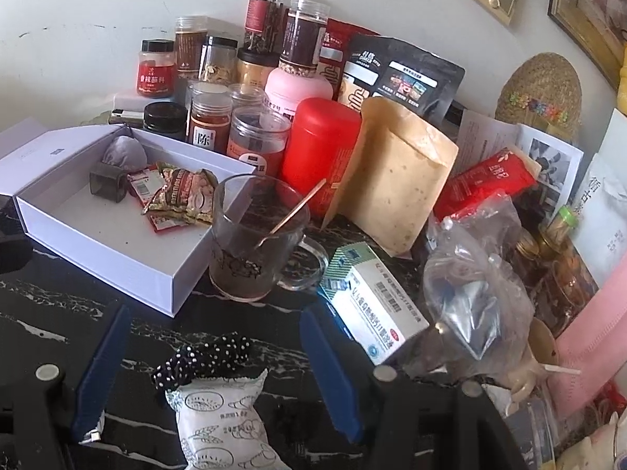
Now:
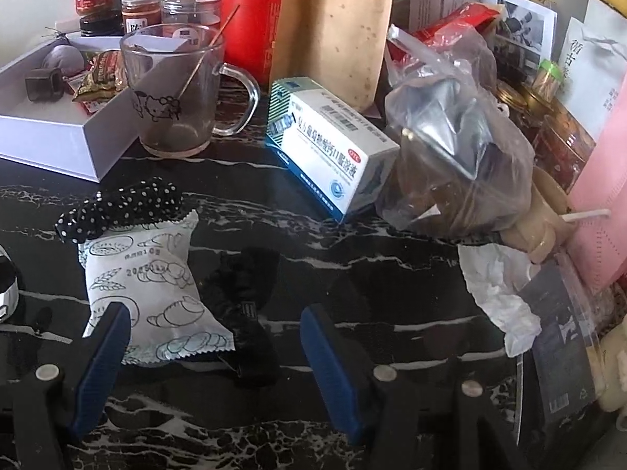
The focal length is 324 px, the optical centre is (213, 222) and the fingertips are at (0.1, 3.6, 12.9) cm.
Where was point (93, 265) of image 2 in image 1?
[191, 417]
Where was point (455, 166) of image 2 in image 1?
[467, 349]
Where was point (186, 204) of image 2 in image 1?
[252, 352]
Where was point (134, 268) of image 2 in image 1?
[229, 427]
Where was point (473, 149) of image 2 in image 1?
[484, 337]
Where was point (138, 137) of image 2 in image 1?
[207, 273]
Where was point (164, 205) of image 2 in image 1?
[240, 360]
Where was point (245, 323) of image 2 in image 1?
[294, 455]
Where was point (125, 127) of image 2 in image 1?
[198, 265]
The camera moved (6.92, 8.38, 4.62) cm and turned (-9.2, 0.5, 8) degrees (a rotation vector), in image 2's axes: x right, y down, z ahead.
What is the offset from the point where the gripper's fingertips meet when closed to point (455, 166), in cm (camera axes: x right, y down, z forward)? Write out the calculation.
Same point in image 1: (467, 349)
Lens distortion: too large to triangulate
Estimated depth ≈ 17.2 cm
Right of the camera ≈ 16.4 cm
Down from the camera ≈ -3.8 cm
From the fingertips = (right, down, depth) − fingertips = (16.4, -3.8, 17.2) − (0.1, 3.6, 12.9) = (16.3, -7.4, 4.3) cm
Would the fingertips close on that exact spot? no
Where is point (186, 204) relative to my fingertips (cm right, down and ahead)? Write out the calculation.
Same point in image 1: (252, 352)
Lens distortion: too large to triangulate
Estimated depth ≈ 26.1 cm
Right of the camera = (x − centre x) × depth ÷ focal length = (186 − 213) × 26.1 ÷ 324 = -2.2 cm
Down from the camera = (y − centre y) × depth ÷ focal length = (204 − 222) × 26.1 ÷ 324 = -1.4 cm
From the fingertips = (right, down, depth) − fingertips = (-2.2, -1.4, 26.1) − (0.1, 3.6, 12.9) = (-2.3, -5.0, 13.2) cm
Would the fingertips close on that exact spot? no
